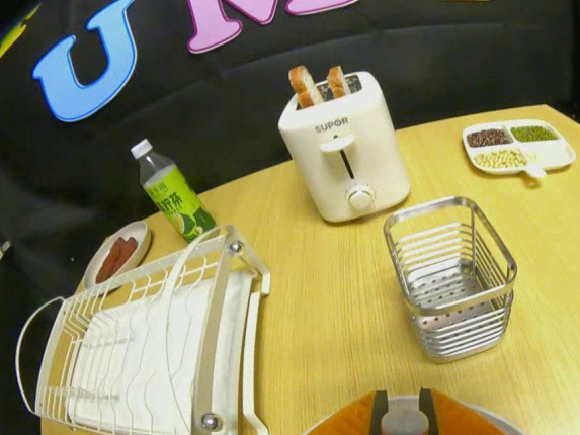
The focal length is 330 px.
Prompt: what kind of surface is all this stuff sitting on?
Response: it's all on a light wood-look tabletop with a black backdrop behind it.

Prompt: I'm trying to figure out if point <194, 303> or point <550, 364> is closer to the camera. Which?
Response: Point <550, 364>.

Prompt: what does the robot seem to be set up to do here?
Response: handling kitchen items

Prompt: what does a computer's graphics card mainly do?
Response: renders images for the display

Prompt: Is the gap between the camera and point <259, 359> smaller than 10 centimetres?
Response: No.

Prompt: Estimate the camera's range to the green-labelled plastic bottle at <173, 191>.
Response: 48.5 centimetres.

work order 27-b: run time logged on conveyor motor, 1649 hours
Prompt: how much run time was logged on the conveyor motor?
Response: the conveyor motor had 1649 hours of run time logged.

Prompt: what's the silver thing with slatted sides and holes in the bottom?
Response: it's an open metal basket.

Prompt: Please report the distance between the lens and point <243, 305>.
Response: 35.9 centimetres.

